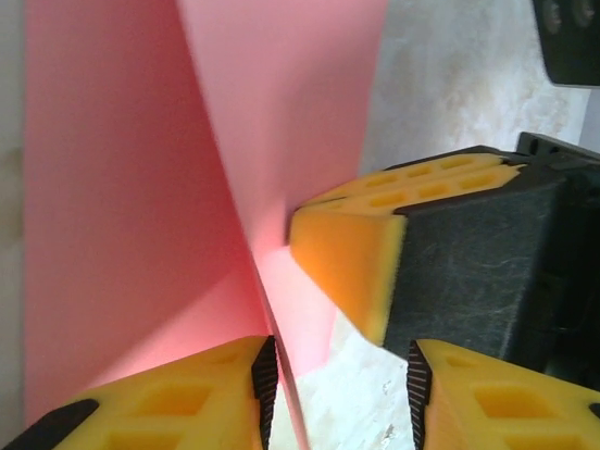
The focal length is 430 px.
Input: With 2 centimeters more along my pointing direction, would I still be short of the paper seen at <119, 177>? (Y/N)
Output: N
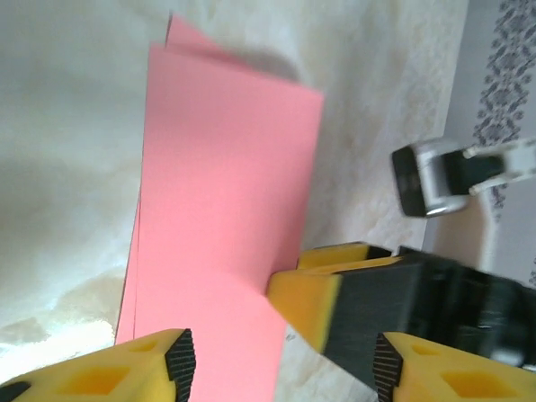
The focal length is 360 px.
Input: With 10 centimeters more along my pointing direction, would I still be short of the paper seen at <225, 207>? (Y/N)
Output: N
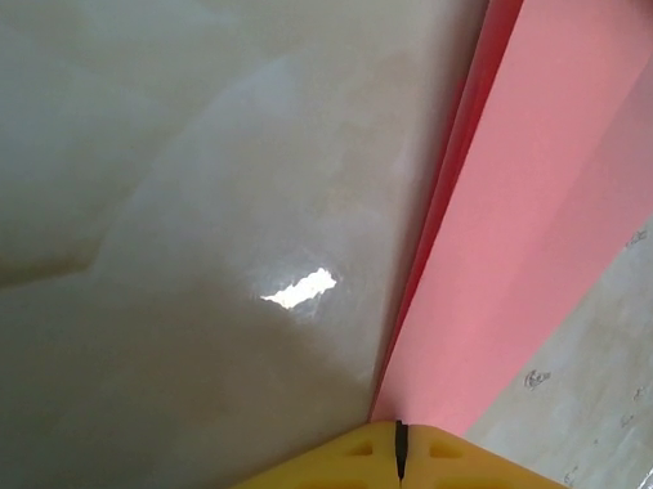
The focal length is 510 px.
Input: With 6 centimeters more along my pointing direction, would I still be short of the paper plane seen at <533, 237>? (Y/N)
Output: N
